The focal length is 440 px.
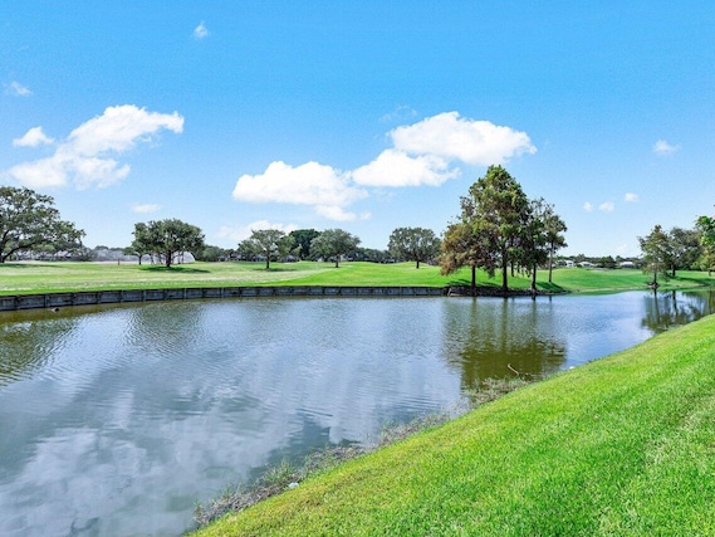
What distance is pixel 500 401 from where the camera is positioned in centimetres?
1145

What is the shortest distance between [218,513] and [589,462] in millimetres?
5822

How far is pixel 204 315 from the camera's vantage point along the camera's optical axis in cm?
3457

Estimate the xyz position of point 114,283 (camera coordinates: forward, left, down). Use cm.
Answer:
(5302, 2861, 179)

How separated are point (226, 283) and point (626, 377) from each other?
5451cm

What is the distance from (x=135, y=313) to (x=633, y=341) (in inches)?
1346

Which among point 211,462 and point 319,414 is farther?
point 319,414

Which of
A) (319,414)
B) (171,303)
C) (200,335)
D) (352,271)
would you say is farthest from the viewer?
(352,271)

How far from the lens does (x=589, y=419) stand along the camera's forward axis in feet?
24.8

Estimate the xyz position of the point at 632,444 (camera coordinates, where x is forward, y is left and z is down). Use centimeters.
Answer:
(612, -391, 250)

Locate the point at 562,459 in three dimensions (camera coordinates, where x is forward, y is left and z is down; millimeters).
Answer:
(6010, -2841, 2648)

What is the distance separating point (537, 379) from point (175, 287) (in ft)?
148

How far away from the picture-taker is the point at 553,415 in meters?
8.19

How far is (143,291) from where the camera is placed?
149ft

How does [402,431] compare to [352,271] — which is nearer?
[402,431]

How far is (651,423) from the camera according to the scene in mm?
6782

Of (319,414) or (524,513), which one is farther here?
(319,414)

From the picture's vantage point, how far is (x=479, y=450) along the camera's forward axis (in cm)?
698

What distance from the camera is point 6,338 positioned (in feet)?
78.1

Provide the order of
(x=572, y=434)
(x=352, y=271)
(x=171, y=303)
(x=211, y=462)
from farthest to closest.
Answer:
(x=352, y=271)
(x=171, y=303)
(x=211, y=462)
(x=572, y=434)

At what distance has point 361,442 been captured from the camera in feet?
33.2

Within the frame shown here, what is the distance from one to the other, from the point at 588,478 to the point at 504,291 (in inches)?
2059

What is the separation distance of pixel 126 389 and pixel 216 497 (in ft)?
27.8
